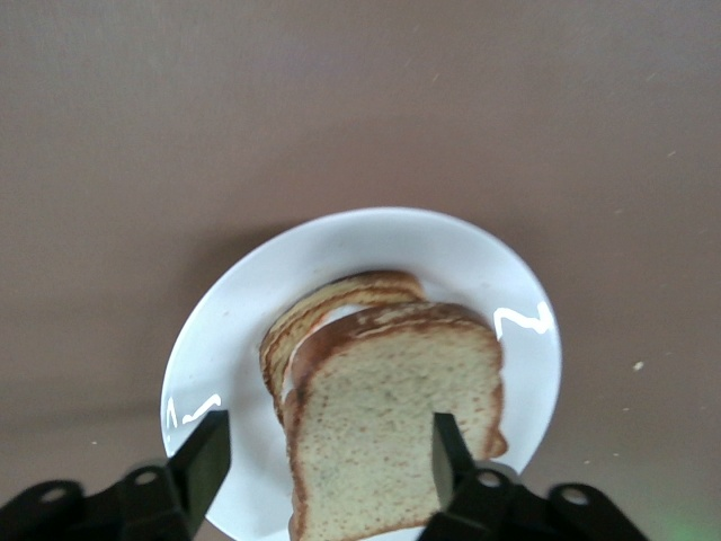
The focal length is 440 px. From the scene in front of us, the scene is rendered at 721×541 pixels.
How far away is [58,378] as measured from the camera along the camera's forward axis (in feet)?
0.755

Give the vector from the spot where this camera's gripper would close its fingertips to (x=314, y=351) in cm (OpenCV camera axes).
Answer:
(-1.0, -2.7, 1.9)

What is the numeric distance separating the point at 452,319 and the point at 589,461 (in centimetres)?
23.6

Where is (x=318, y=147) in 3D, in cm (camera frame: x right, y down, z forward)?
(-2.3, -6.4, 22.4)

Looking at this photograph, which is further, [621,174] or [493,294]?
[621,174]

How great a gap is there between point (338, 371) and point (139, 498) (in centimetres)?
9.1

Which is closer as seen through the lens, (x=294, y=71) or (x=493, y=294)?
(x=294, y=71)

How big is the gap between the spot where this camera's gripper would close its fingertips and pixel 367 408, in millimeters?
33

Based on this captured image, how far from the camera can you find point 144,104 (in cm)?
20.2

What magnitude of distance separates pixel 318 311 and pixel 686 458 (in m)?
0.346

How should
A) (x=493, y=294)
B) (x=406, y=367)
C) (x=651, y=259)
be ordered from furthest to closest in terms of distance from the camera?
(x=651, y=259), (x=493, y=294), (x=406, y=367)

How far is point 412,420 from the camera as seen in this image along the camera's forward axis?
20.3 cm

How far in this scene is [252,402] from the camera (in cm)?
24.3

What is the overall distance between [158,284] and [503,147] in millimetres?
202

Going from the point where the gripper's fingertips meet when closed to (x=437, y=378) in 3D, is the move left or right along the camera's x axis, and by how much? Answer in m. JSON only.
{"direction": "right", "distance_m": 0.044}

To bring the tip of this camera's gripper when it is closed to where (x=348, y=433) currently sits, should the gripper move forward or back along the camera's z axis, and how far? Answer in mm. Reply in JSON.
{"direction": "forward", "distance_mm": 34}

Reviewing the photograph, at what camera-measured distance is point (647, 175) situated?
10.65 inches

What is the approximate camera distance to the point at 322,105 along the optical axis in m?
0.218

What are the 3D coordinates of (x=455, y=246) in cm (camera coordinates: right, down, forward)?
(4.8, -1.3, 22.5)

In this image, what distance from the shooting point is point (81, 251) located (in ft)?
0.705

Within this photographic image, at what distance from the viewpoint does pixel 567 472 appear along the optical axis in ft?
1.093

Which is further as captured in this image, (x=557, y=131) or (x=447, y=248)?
(x=557, y=131)

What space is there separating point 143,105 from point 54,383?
0.154m

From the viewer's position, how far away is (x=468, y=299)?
246 mm

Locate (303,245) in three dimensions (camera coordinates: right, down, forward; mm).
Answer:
(-29, -13, 209)

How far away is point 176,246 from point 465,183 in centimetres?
16.0

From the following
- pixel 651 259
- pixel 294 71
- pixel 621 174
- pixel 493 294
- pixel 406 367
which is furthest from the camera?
pixel 651 259
